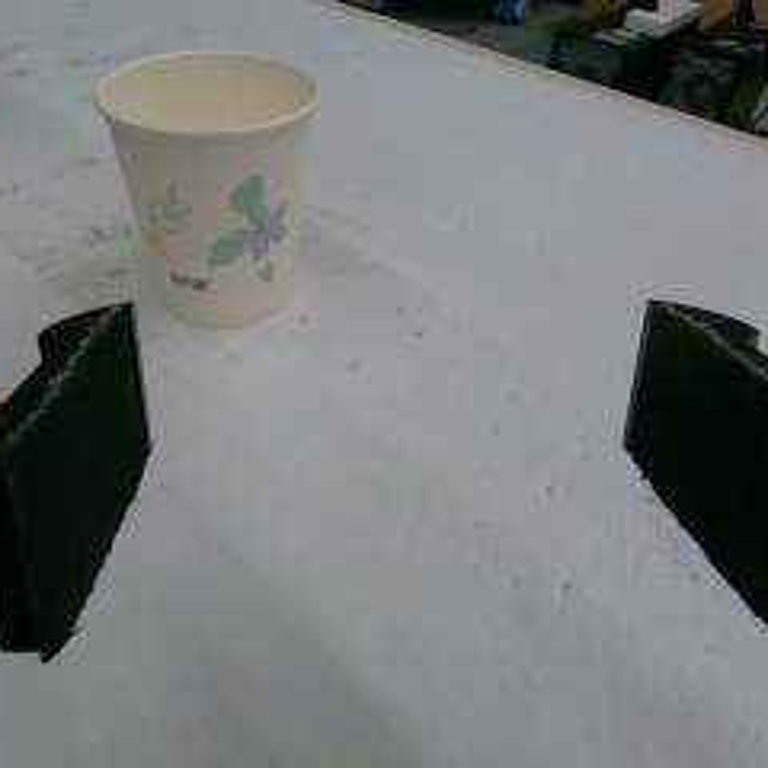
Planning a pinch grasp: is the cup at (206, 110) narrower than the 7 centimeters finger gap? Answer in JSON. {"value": true}
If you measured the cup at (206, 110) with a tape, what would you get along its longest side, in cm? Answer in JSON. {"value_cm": 9.9}
